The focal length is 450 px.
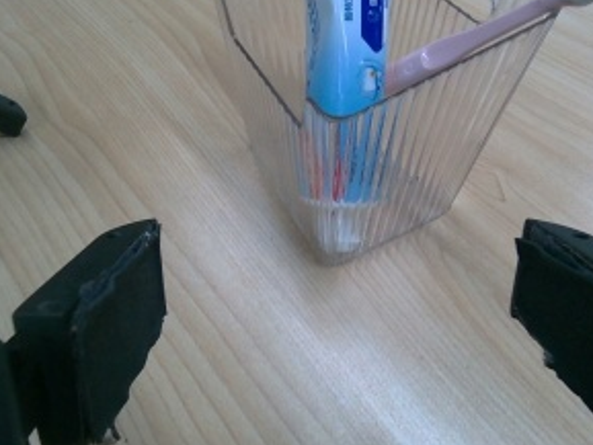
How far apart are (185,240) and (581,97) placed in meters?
0.27

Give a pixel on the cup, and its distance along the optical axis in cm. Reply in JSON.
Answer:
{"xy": [378, 146], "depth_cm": 15.3}

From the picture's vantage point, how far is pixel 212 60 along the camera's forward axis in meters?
0.32

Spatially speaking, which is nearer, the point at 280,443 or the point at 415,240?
the point at 280,443

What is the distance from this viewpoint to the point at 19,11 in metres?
0.37

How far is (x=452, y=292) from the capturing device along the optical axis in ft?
0.70

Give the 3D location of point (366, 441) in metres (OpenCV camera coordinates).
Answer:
(0.028, 0.089, 0.181)

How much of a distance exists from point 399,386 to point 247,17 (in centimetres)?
18.1

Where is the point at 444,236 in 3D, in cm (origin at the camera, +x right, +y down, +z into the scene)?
(7.7, 0.7, 23.2)

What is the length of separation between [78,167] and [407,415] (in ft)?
0.74

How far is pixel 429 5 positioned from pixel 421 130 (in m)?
0.08

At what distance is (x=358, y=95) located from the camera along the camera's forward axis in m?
0.19

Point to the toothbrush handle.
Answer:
(470, 44)

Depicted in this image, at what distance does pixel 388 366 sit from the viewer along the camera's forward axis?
197 mm

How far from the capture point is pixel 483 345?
0.657ft

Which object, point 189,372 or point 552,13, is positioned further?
point 189,372

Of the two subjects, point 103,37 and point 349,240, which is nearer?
point 349,240

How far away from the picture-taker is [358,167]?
159 mm

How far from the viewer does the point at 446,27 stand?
7.69 inches
